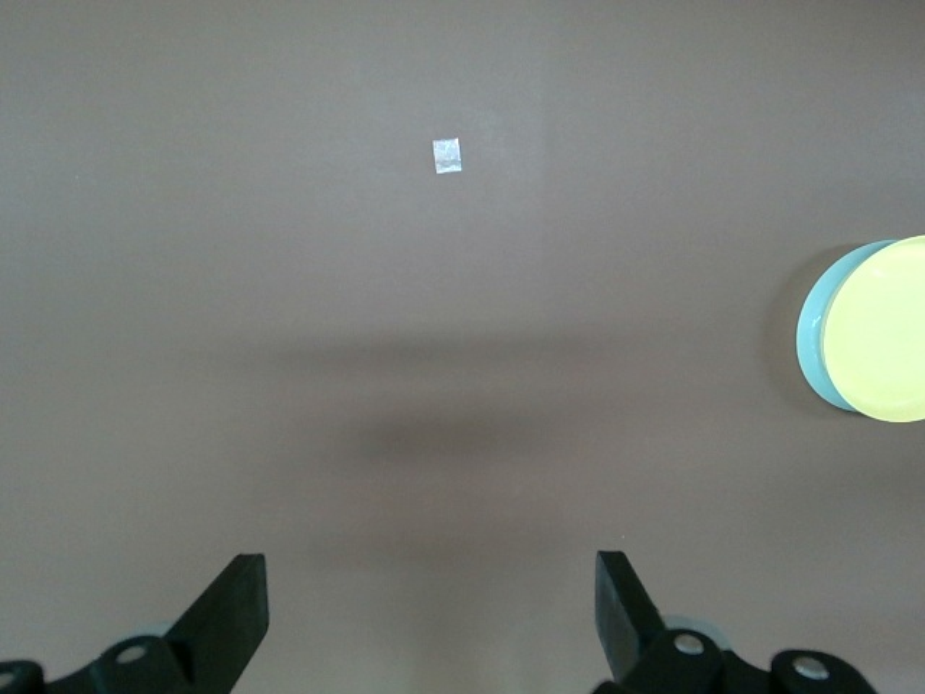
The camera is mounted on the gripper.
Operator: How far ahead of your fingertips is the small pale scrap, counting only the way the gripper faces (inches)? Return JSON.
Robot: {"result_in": 14.8}
